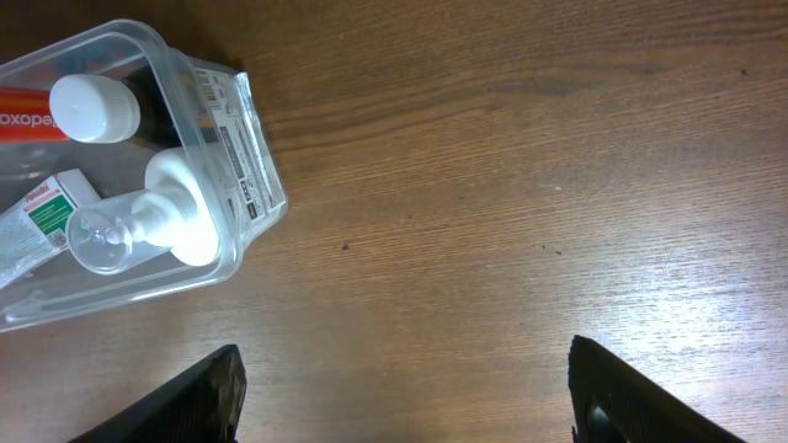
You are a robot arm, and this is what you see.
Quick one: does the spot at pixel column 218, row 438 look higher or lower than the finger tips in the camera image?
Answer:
Lower.
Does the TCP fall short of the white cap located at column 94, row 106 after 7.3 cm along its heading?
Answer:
Yes.
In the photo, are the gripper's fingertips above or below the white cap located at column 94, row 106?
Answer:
Below.
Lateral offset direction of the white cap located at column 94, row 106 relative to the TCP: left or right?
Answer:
Left.
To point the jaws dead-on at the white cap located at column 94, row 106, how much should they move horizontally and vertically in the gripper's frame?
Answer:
Left by 13.3 cm / up by 4.4 cm.
